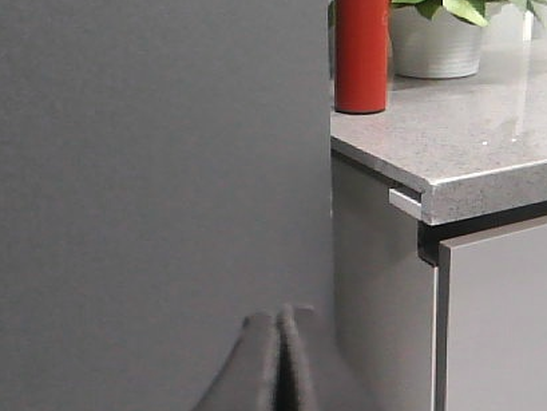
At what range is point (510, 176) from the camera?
650mm

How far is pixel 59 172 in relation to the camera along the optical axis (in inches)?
17.81

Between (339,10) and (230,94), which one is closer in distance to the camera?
(230,94)

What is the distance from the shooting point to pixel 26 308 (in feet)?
1.549

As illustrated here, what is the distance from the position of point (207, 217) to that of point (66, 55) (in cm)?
17.6

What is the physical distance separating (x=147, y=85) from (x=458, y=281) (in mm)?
382

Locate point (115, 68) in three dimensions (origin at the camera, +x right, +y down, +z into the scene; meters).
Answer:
(-0.110, -0.095, 0.456)

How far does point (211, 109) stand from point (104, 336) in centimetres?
19.5

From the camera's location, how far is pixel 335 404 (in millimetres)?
83

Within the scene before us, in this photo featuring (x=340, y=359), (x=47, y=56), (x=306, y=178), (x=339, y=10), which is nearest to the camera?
(x=340, y=359)

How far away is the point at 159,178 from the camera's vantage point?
50.6cm

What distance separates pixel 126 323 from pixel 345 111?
45.5 centimetres

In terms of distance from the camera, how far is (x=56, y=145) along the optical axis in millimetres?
445

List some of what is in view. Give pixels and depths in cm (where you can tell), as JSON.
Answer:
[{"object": "grey countertop", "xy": [531, 127]}, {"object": "red flask", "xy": [361, 14], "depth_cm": 80.8}, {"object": "flat dark grey panel", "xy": [76, 134], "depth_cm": 45.4}]

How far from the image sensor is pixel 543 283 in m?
0.729

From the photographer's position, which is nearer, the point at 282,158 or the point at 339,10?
the point at 282,158

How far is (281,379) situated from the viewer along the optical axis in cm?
9.4

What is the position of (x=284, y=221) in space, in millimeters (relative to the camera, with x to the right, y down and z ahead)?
(10, 14, 589)
